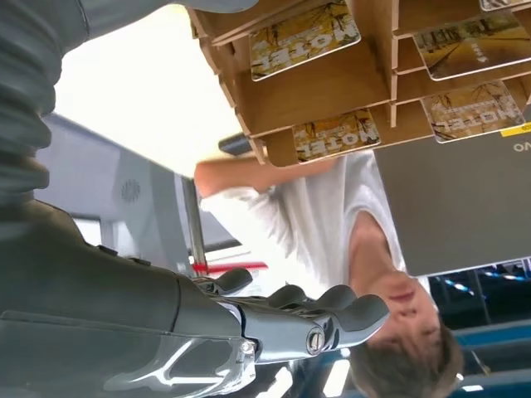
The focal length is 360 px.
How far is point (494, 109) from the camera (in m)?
0.207
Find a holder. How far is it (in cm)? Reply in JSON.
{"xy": [330, 82], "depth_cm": 23.2}
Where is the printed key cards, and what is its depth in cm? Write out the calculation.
Position in the image: (306, 38)
Edge pixels: (249, 58), (353, 18)
Apparent size = sqrt((353 - 249)^2 + (58 - 18)^2) = 111 px
True size ≈ 5.1 cm
Distance from the camera = focal length * true size / apparent size = 360 * 5.1 / 111 = 16.5 cm
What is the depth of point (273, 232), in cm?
65.3
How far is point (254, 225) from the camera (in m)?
0.639
